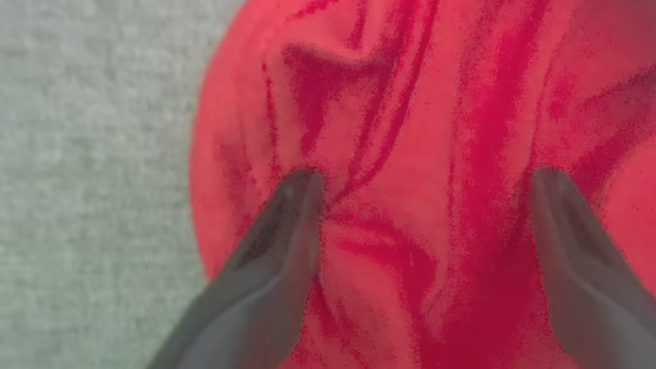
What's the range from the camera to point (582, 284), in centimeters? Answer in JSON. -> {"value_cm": 7.6}
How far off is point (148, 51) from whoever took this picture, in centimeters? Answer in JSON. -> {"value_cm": 10.8}
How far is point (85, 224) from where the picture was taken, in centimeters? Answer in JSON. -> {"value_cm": 11.2}
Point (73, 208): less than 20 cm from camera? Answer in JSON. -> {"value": true}
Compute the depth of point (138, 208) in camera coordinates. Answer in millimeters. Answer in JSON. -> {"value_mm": 112}
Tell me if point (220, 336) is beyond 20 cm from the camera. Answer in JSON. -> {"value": false}
